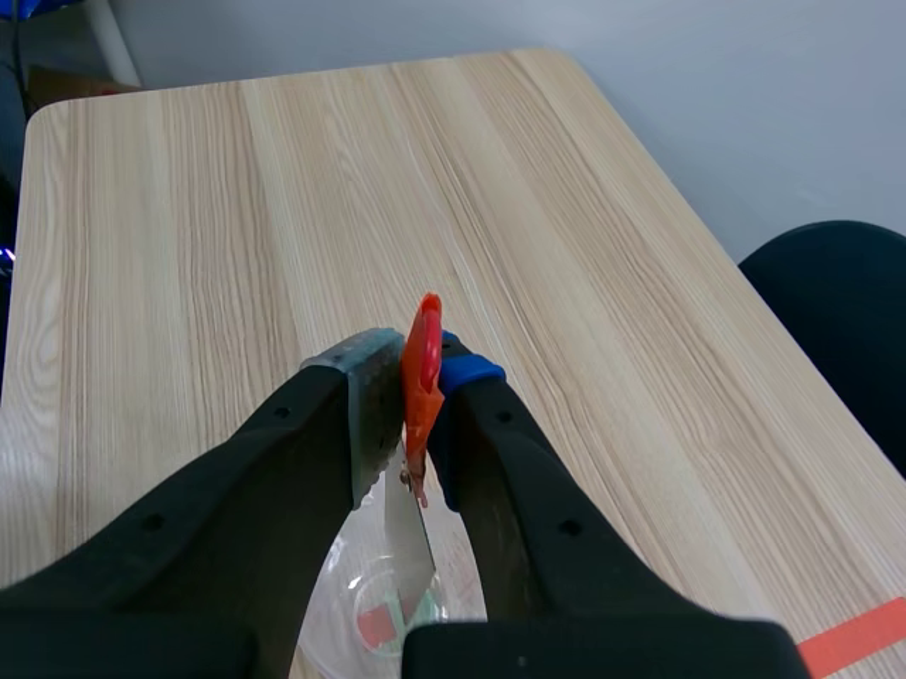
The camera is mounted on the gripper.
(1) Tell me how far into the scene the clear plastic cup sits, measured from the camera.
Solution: Maybe 319 mm.
